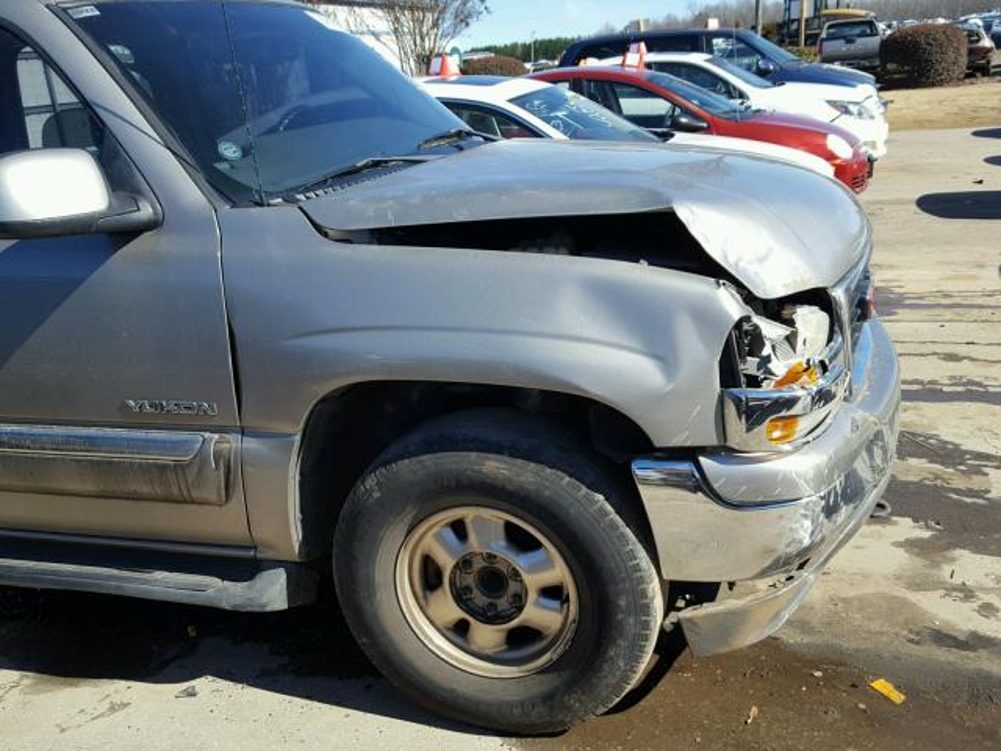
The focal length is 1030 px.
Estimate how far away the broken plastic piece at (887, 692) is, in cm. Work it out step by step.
Edges: (871, 679), (904, 701)
Actual size ~ 11.7 cm
Size in the image = sqrt((904 - 871)**2 + (701 - 679)**2) = 40 px
Depth = focal length * actual size / size in the image = 1030 * 11.7 / 40 = 301.3 cm
